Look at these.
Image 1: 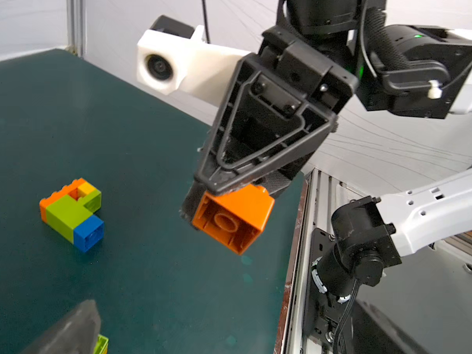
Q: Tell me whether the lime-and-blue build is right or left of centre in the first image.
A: left
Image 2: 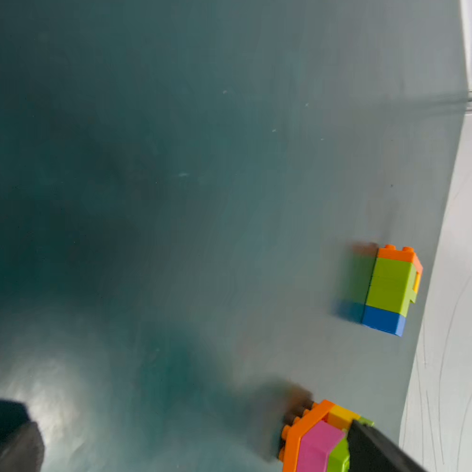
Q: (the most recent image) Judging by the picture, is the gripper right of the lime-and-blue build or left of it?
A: left
